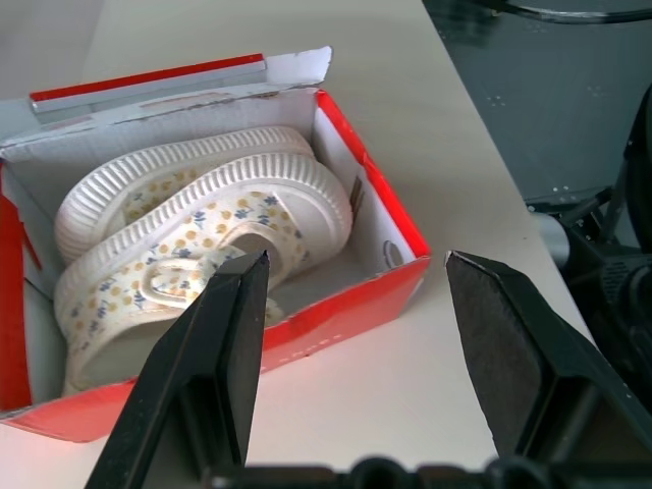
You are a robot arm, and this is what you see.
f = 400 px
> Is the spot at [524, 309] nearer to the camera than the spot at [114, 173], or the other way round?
the spot at [524, 309]
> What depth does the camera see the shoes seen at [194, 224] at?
17.9 cm
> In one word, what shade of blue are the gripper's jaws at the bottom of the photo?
Black
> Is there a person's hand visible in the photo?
No, none is visible.
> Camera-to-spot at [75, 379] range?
16.3 cm
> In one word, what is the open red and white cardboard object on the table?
Box
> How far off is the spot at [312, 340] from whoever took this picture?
18.4 cm
